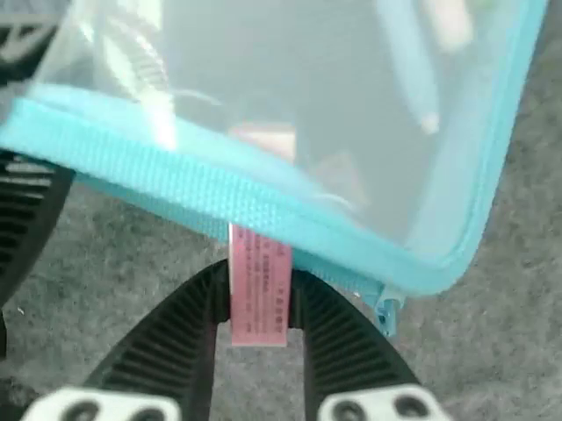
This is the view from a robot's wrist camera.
How far from the camera would you say the spot at [245, 333] is (inches)? 4.7
From where this photo was taken, how far away is the spot at [278, 284] (inches)? 4.6
Which object has the greater depth, the spot at [422, 360] or the spot at [156, 387]? spot at [422, 360]
12 inches — is the spot at [39, 267] closer than that to the camera? (Y/N) Y
Is the spot at [57, 271] less than 15 inches away from where the picture was taken? (Y/N) Y
For the log: distance between the spot at [57, 271] and the spot at [29, 290] (inches)? 0.9
how far is it the spot at [278, 284] to the spot at [39, 267]
I need it in inches. 6.9
